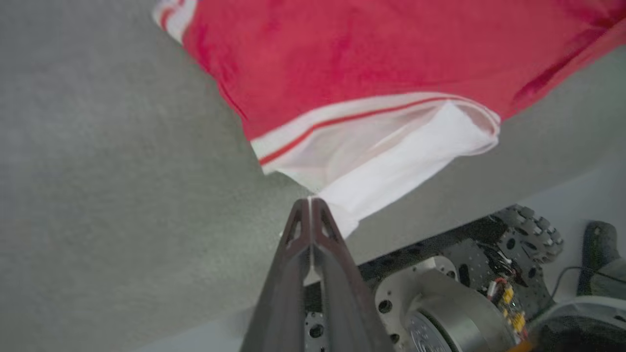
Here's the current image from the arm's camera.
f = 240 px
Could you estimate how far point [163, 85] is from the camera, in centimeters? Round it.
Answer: 13 cm
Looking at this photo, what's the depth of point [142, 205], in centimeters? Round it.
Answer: 14 cm
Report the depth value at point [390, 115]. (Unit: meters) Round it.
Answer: 0.16 m
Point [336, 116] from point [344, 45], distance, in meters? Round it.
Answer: 0.04 m
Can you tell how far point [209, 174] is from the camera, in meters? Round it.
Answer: 0.14 m
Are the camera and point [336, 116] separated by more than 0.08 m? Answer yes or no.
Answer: yes
